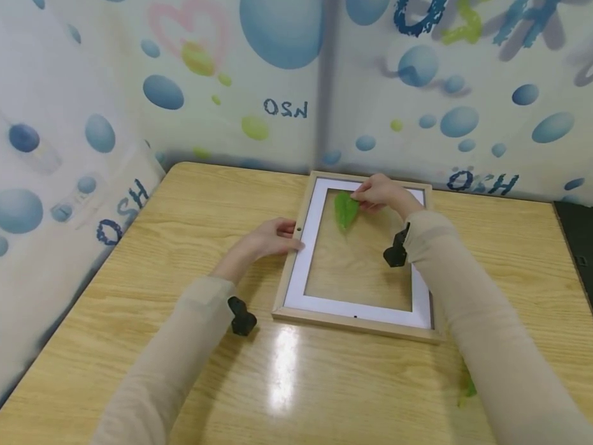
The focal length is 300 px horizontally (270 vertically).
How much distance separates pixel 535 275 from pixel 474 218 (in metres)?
0.145

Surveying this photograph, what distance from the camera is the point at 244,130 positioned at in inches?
23.25

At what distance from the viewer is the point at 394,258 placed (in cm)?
42.3

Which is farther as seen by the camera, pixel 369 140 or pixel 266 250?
pixel 369 140

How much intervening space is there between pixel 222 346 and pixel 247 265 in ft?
0.416

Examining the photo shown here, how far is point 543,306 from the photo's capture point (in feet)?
1.438

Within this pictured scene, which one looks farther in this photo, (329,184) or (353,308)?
(329,184)

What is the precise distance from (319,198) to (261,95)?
0.723ft

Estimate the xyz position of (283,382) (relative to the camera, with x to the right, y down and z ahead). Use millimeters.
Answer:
(-17, 226, 384)

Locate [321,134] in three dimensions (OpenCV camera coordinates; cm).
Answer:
(4.7, -18.2, 56.0)

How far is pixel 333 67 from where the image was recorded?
457 millimetres

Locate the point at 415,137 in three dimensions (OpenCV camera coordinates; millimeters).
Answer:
(218, -172, 543)

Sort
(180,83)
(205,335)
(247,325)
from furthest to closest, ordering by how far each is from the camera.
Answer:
(180,83), (247,325), (205,335)

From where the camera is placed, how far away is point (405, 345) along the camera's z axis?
1.343 feet

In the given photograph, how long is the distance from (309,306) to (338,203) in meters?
0.217

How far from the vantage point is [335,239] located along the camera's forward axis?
0.533m

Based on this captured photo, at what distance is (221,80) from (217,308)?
0.406 meters

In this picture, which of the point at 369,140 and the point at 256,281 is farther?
the point at 369,140

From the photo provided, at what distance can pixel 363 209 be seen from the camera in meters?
0.551

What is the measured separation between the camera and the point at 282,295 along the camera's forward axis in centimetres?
44.4

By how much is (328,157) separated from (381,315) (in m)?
0.345

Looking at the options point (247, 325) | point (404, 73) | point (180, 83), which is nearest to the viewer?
point (247, 325)

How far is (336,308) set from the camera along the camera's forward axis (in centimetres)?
43.2
